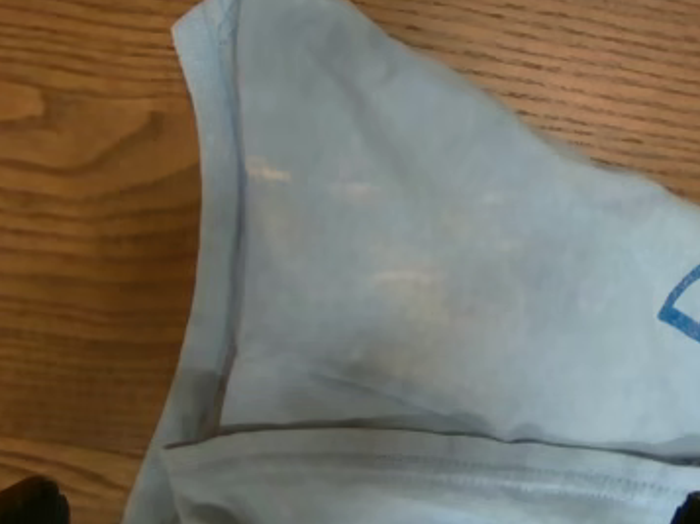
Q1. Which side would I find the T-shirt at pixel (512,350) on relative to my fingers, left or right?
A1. Right

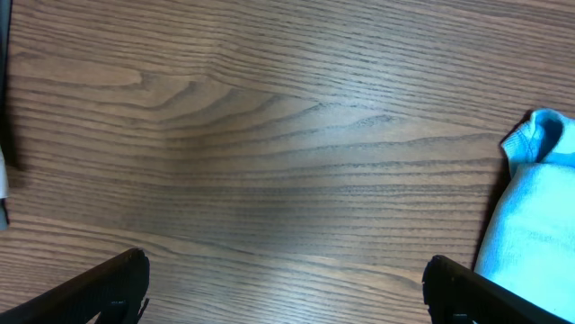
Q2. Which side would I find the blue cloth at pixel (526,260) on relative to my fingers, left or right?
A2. Right

